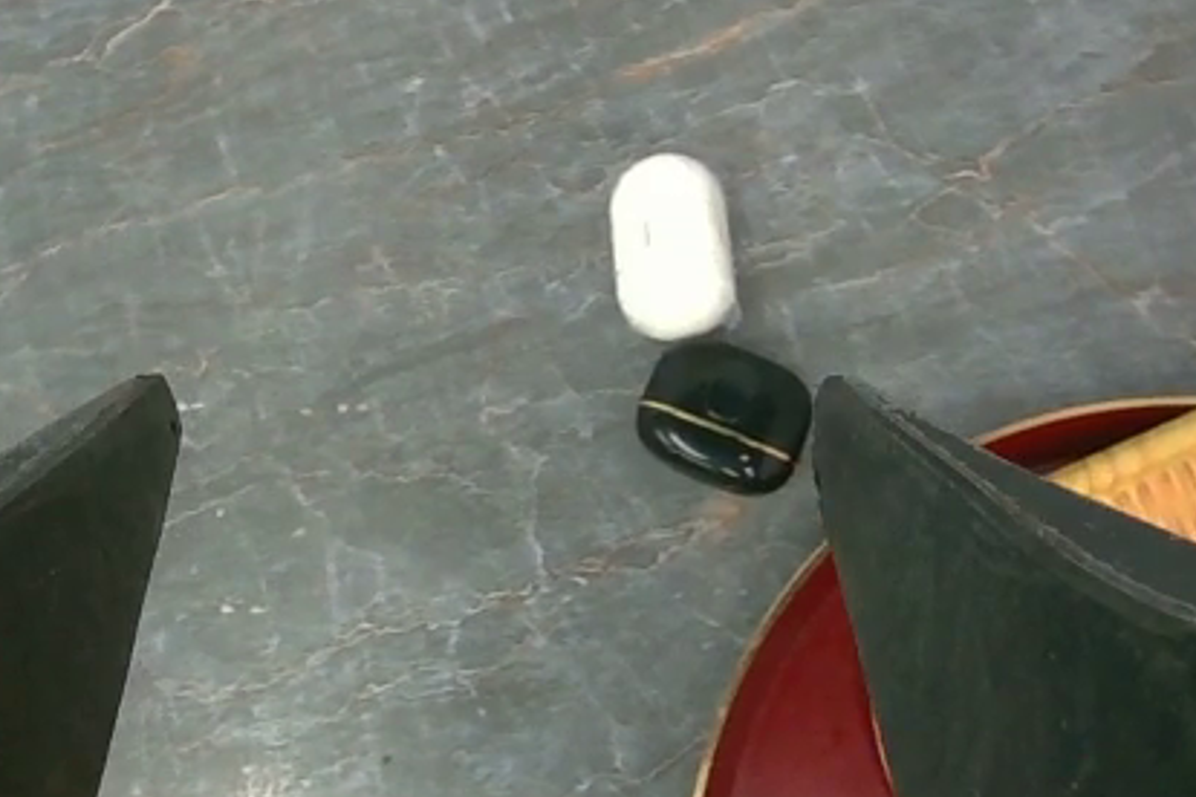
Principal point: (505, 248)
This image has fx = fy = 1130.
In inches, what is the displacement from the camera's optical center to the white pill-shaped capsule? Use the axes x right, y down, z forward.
(2.2, 0.0, 14.9)

